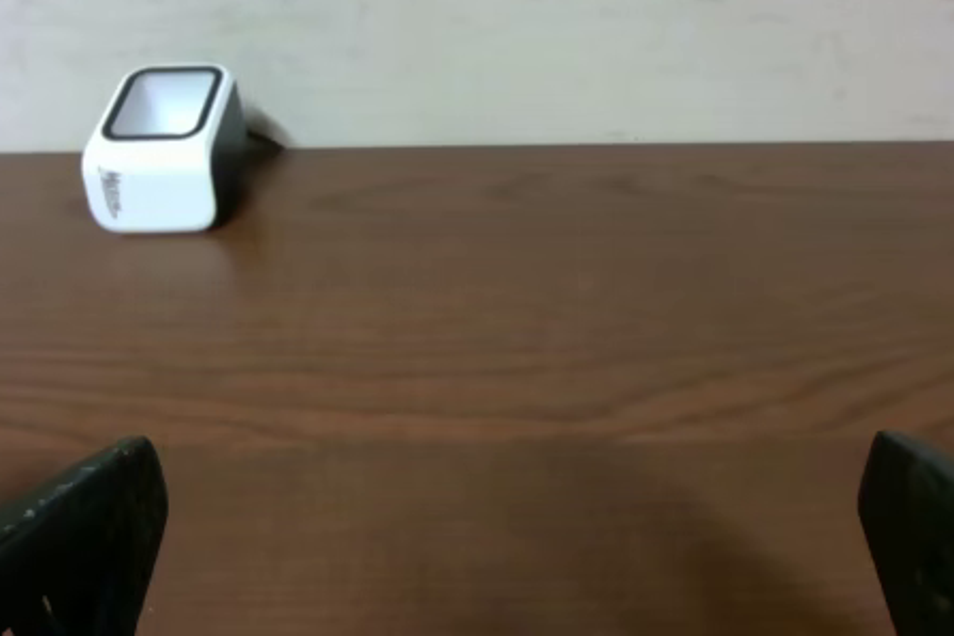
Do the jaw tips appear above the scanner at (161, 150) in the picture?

No.

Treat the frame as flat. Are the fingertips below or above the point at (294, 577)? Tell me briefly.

In the frame, the fingertips are above the point at (294, 577).

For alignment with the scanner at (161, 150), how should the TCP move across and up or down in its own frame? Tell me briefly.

Shift 22.9 cm left and 5.9 cm down.

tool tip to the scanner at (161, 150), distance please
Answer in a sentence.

The gap from the gripper tips to the scanner at (161, 150) is around 43.7 cm.

